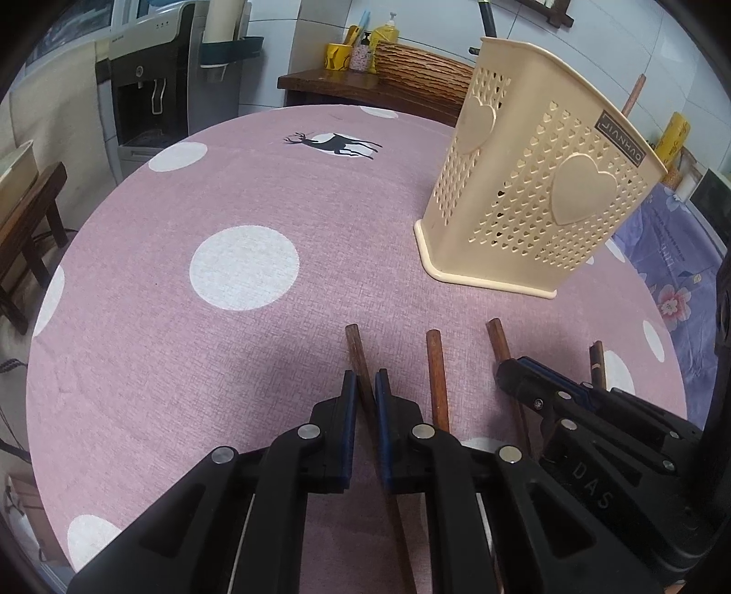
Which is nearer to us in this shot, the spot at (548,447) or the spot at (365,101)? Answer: spot at (548,447)
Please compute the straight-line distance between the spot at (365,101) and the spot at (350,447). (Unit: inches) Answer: 28.7
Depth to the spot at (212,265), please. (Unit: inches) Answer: 5.9
